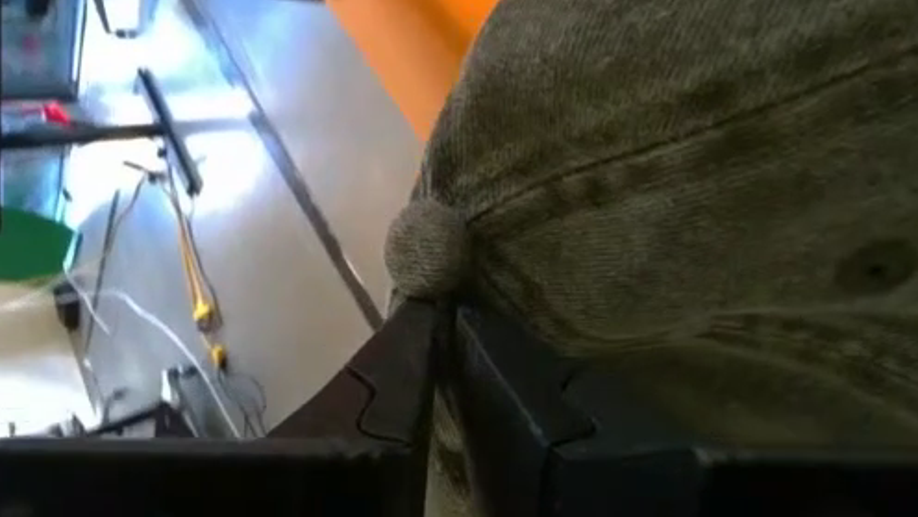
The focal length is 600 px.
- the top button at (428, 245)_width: 0.5 in
